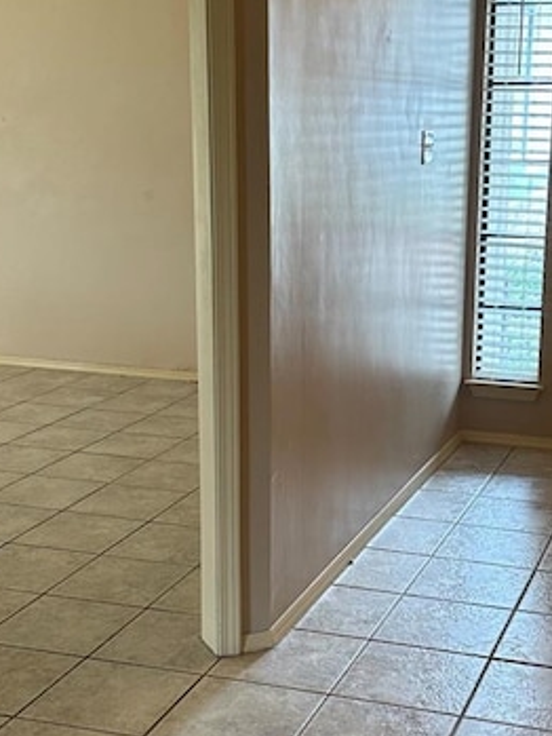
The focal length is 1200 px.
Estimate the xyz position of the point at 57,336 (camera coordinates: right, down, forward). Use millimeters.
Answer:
(-1158, -161, 6510)

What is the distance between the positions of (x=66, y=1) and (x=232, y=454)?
3846 millimetres

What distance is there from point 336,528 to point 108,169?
3206 millimetres

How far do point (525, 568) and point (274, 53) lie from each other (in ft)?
5.65

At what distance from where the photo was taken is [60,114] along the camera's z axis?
6244mm

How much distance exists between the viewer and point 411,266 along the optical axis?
410cm

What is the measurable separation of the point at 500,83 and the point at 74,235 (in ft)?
8.35

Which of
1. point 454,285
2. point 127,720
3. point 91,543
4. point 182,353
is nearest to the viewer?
point 127,720

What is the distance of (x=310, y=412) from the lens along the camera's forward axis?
3.29m

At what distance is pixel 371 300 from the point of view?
3721 mm

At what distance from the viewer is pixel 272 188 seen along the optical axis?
9.54ft

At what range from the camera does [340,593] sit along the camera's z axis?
11.3ft

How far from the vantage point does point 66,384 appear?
6.17 meters

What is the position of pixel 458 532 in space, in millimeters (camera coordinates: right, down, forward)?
(608, 549, 3947)

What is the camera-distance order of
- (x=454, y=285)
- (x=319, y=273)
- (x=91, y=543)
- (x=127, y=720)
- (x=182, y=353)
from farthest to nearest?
(x=182, y=353) > (x=454, y=285) > (x=91, y=543) > (x=319, y=273) > (x=127, y=720)

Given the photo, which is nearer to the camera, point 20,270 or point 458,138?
point 458,138

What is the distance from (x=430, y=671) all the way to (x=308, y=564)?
54cm

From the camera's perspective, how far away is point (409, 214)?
400cm

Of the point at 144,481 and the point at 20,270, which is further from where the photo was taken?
the point at 20,270

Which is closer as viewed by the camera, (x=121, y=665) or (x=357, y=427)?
(x=121, y=665)

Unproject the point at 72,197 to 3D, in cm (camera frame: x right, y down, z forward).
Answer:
(-104, -87, 632)

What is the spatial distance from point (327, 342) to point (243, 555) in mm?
687

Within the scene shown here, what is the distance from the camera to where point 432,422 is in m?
4.57
